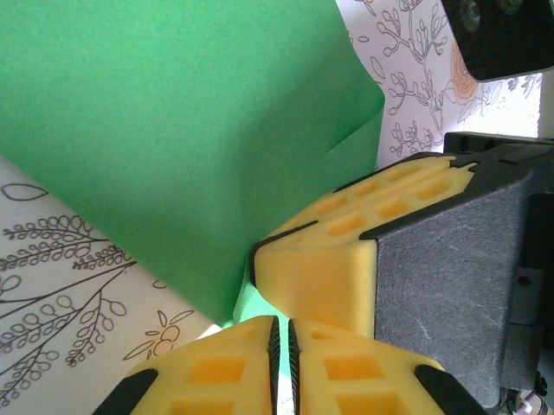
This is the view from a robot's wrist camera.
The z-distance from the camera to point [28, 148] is 6.4 cm.
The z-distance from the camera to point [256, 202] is 10.1 cm.
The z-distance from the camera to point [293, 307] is 9.2 cm.
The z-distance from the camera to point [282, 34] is 9.7 cm.
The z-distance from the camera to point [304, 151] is 11.1 cm.
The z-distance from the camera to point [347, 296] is 7.8 cm.
